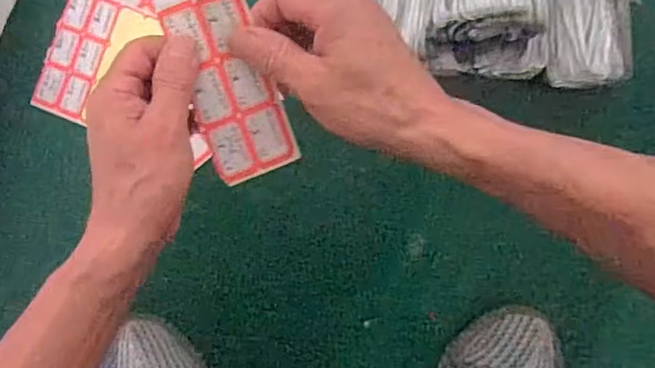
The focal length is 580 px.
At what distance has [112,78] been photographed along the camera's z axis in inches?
12.16

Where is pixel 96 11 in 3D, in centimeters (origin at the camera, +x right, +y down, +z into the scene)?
(-21.0, -15.6, 48.4)

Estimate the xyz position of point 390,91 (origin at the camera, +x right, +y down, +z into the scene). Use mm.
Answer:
(31, -49, 305)

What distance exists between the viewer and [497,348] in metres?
0.553

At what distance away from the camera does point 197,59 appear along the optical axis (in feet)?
1.069

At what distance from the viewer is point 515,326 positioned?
557mm

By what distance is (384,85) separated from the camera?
304 millimetres

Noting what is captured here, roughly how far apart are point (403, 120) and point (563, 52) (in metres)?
0.250

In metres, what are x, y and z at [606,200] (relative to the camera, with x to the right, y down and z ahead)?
(0.132, 0.006, 0.305)

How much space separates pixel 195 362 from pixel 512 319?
0.938 ft

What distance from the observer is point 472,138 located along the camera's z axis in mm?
314

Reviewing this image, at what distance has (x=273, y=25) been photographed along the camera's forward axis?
330 mm

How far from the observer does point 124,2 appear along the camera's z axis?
488mm

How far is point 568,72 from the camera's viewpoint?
0.489 metres

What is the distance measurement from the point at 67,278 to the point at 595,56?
1.396 ft

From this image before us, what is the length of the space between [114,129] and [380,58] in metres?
0.147
